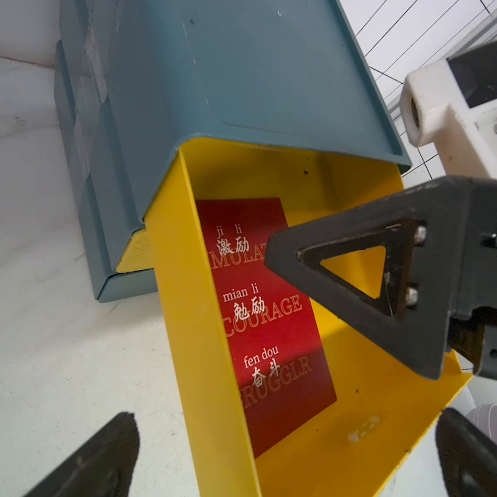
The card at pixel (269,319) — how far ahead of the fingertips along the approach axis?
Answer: Close to 0.086 meters.
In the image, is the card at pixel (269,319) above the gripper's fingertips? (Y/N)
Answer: Y.
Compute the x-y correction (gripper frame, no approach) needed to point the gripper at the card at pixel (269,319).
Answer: It's 0.005 meters left and 0.032 meters down.
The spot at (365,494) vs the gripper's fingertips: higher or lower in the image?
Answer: The spot at (365,494) is lower in the image.
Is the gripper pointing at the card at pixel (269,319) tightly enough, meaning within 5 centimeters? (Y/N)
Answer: Y.
